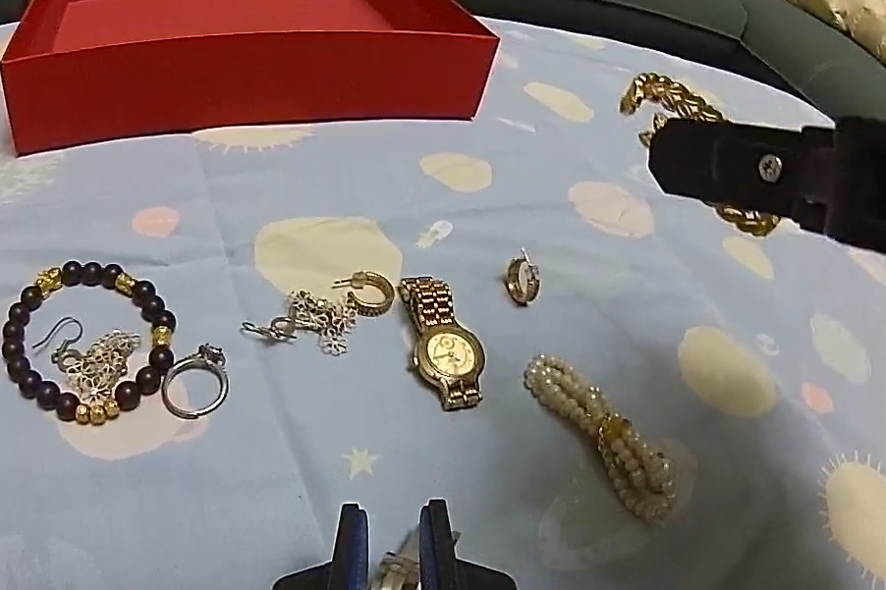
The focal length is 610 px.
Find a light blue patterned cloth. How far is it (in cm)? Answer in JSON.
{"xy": [785, 381], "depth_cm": 23.0}
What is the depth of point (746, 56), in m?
1.024
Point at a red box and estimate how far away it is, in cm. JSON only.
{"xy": [337, 48], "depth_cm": 25.0}
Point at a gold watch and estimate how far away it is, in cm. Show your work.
Pixel: (446, 358)
Edge pixels: (415, 347), (474, 335)
Size in the image = √((474 − 415)² + (347 − 335)²) = 60 px
Actual size ≈ 2.0 cm
Distance = focal length × actual size ÷ size in the image = 610 × 2.0 ÷ 60 = 20.3 cm
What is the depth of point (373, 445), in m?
0.176
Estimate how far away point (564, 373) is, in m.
0.203
